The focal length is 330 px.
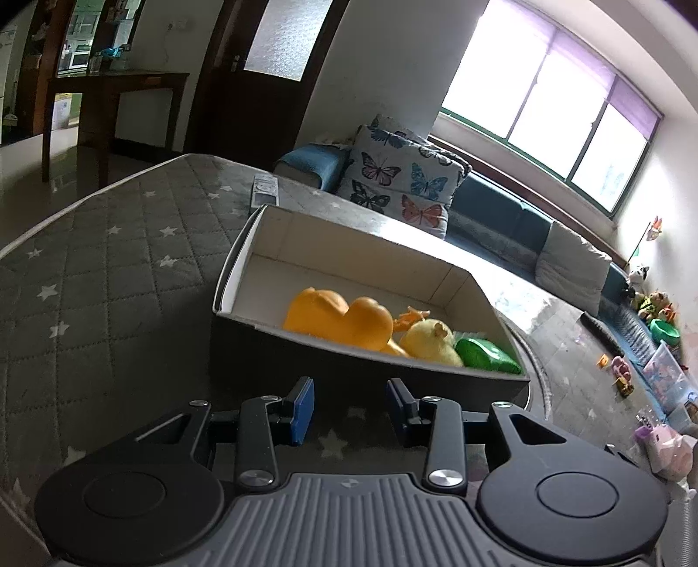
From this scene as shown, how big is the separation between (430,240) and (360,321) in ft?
1.498

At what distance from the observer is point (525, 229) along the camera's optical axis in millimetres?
1836

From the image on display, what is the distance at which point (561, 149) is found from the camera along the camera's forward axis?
2191 millimetres

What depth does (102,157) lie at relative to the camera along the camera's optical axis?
54.26 inches

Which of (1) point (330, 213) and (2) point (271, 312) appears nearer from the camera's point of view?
(2) point (271, 312)

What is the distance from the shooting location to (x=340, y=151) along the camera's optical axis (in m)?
1.578

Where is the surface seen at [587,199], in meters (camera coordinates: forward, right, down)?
(2.317, 2.194, -1.008)

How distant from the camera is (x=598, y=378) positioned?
18.87 inches

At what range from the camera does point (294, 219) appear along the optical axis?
351 millimetres

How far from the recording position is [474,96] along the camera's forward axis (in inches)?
83.76

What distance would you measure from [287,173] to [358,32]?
1.181m

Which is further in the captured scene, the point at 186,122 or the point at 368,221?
the point at 186,122

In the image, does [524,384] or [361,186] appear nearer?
[524,384]

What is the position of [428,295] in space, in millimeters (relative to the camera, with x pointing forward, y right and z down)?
(432, 104, -17)

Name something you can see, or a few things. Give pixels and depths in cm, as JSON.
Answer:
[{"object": "orange toy", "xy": [336, 316], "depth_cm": 26.2}, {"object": "green packet", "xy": [487, 355], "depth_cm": 27.7}, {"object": "star-patterned bench", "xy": [109, 270], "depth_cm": 27.9}, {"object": "yellow toy", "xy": [430, 342], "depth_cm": 28.9}]

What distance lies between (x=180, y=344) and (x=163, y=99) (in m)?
2.533

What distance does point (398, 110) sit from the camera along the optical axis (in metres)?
1.721

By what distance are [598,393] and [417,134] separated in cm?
182.6
